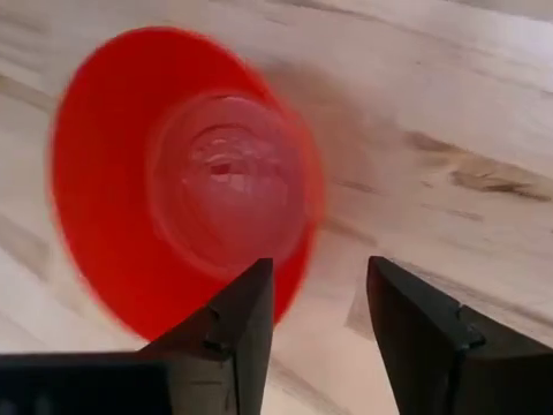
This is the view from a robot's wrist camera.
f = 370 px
1. Which of these is closer to the viewer: the surface at column 370, row 352 or the surface at column 24, row 254?
surface at column 370, row 352
2. what is the distance from camera to the surface at column 379, row 380 minus the distance to the surface at column 472, row 134
Measure in centimetres. Leave out the unit.
3.7
3. Can you tell how far the surface at column 251, row 102 is from the camera? Measure in centimetres. Leave out the unit.
16.2
4. how far the surface at column 319, row 128 from the surface at column 379, row 380
Measure in centimetres. Leave out the unit.
11.6
5. What's the depth to the surface at column 384, row 198? Measure in centimetres. Leave out the unit.
14.9
6. Please give distance of the surface at column 370, row 352 from the surface at column 24, row 254. Measure in centimetres. Leave out the unit.
24.6
7. Can you estimate how far the surface at column 251, row 102 is from the surface at column 384, row 198? Measure in centimetres. Leave out the unit.
7.0
